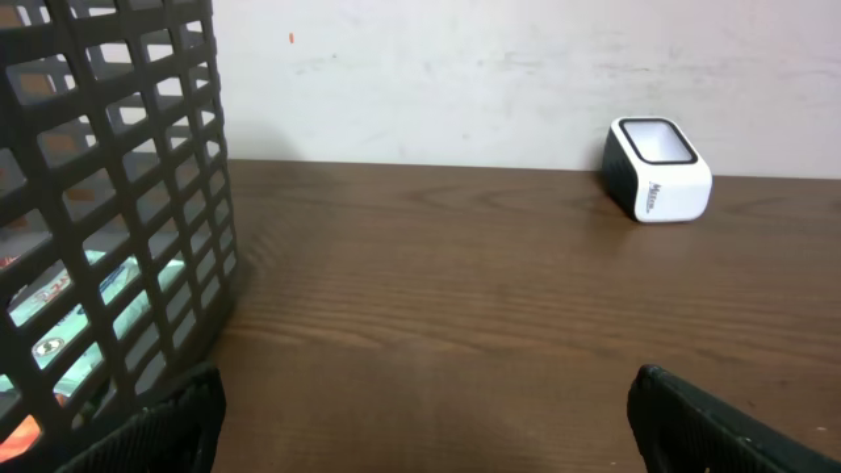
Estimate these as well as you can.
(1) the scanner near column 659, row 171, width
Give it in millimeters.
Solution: about 126 mm
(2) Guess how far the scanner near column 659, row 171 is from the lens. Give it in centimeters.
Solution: about 46.0 cm
